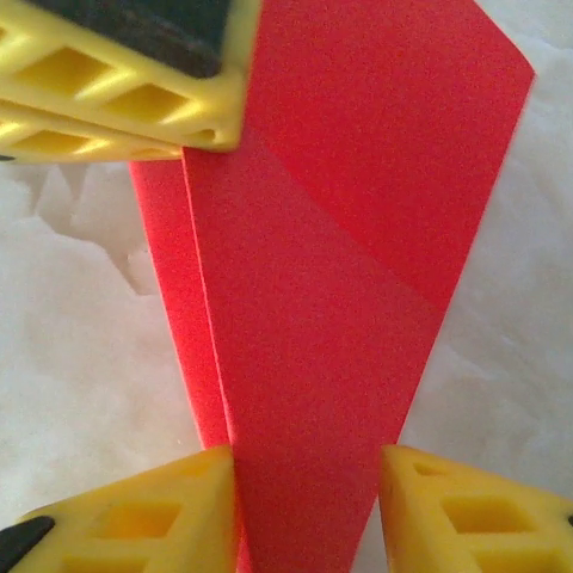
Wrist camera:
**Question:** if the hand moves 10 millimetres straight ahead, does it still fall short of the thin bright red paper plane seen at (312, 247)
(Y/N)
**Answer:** Y

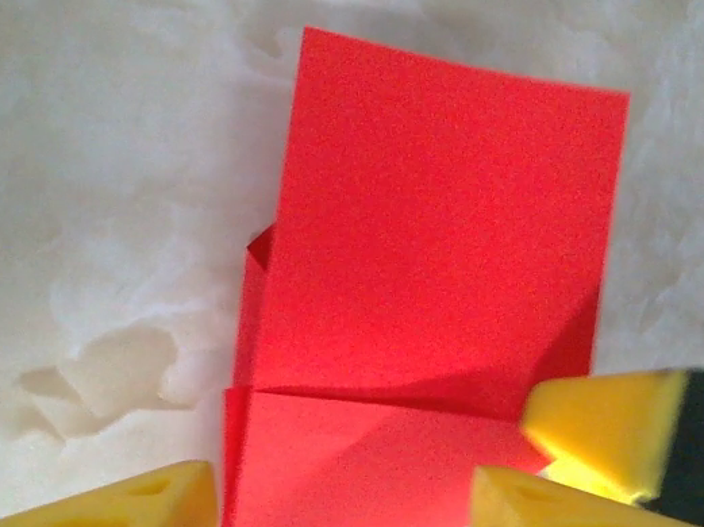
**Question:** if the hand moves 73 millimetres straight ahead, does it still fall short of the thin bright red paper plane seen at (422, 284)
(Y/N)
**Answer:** N

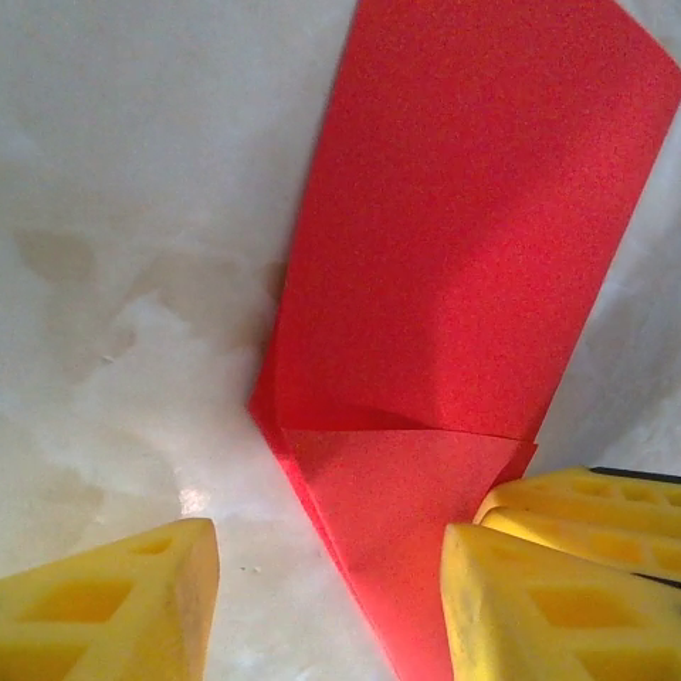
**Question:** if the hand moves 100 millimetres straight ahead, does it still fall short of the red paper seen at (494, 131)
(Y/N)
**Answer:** N

